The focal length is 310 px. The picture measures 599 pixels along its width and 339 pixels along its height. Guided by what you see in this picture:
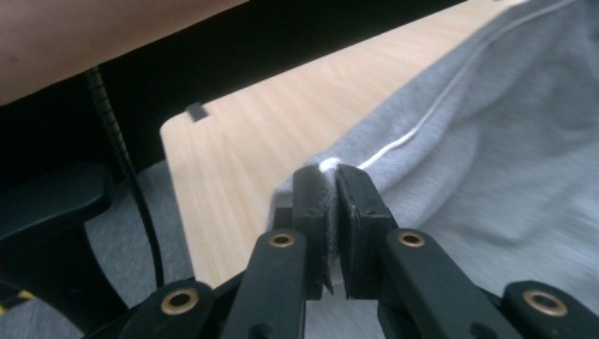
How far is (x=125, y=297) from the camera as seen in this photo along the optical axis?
0.932 metres

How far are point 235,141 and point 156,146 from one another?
2.531 feet

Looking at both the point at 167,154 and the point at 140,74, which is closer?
the point at 167,154

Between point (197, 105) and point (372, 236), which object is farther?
point (197, 105)

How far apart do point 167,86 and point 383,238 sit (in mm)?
914

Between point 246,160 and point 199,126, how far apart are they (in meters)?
0.104

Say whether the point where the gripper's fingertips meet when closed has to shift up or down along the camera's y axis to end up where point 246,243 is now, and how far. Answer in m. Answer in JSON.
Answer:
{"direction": "down", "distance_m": 0.053}

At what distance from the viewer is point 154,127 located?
0.959m

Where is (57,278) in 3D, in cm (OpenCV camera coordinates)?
(-27.2, 12.4, 34.3)

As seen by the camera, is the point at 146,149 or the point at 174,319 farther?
the point at 146,149

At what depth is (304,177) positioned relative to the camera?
101mm

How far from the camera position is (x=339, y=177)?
0.098m

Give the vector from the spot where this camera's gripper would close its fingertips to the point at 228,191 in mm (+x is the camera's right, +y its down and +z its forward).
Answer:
(-77, 15, 182)

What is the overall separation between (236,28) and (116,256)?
85.4 cm

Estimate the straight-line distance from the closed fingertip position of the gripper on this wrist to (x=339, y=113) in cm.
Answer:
25.0

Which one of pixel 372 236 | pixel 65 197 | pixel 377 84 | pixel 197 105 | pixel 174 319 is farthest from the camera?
pixel 197 105

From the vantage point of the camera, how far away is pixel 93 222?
1185 mm

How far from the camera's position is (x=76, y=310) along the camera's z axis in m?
0.384

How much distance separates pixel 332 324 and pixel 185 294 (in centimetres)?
16.1

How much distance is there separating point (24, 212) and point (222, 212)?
0.681ft

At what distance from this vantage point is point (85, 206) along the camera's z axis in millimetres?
309

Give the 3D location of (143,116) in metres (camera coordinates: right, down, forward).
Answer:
(-0.472, -0.160, 0.929)

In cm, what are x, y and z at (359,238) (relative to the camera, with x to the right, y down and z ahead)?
(1.5, 1.7, 7.6)

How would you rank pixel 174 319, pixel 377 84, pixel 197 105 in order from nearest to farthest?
1. pixel 174 319
2. pixel 377 84
3. pixel 197 105

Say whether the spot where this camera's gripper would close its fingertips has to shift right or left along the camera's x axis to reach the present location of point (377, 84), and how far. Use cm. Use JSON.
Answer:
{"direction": "right", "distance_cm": 8.9}

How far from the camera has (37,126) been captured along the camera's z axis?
2.743 feet

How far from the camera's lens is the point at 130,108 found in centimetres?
90.7
